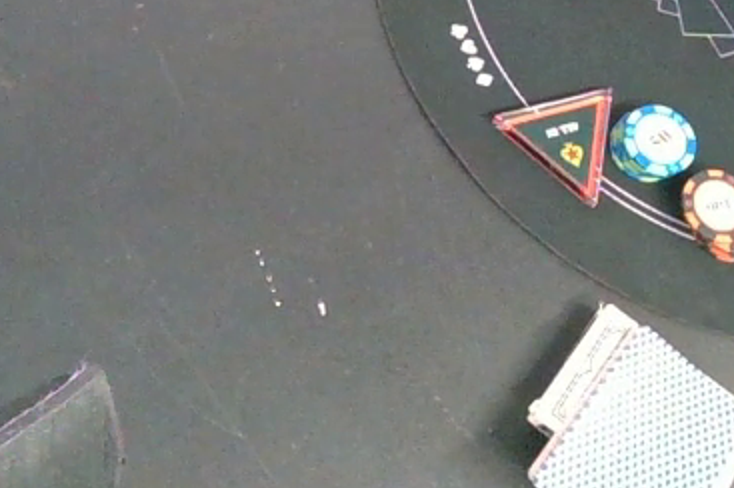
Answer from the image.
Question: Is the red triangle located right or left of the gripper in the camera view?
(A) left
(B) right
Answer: (B)

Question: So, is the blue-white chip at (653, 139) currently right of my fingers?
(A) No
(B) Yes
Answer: (B)

